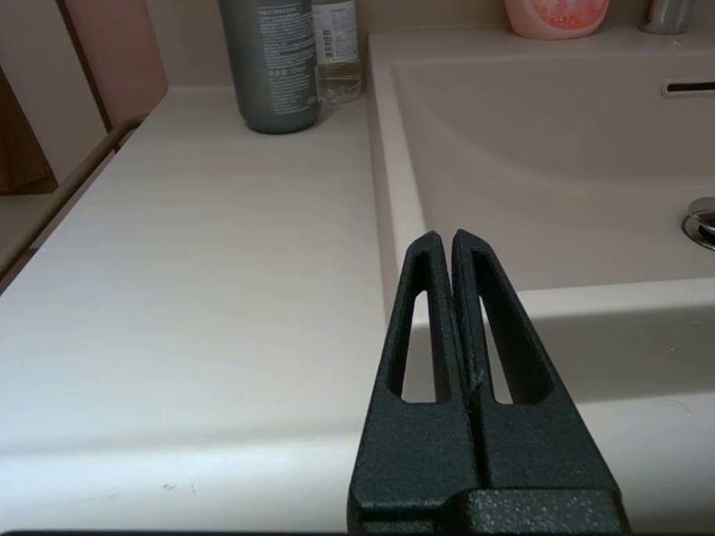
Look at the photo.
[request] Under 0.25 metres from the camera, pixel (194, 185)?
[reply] No
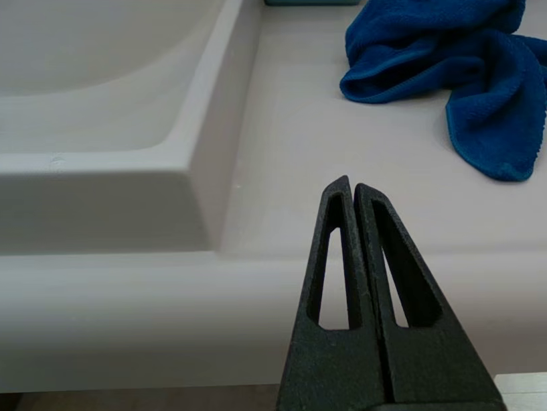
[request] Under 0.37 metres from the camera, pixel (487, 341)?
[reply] Yes
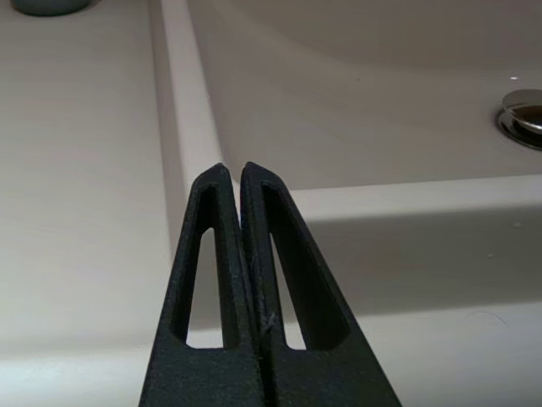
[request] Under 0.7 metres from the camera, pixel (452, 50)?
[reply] Yes
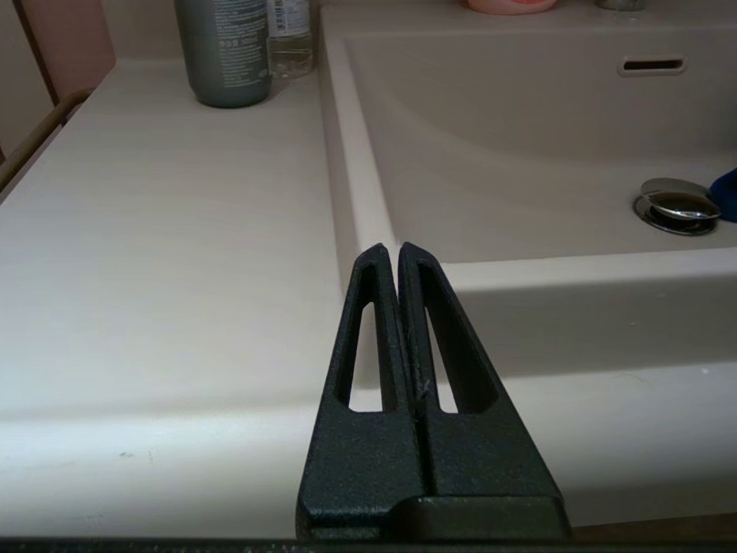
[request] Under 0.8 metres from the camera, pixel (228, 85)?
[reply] Yes
